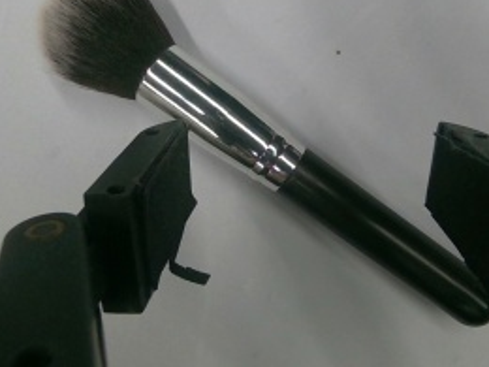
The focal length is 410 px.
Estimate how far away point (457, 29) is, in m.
0.137
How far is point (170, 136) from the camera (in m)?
0.090
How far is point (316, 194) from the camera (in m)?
0.120
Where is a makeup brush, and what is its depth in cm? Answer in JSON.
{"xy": [113, 51], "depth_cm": 10.9}
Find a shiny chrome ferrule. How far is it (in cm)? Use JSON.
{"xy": [177, 89], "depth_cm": 11.4}
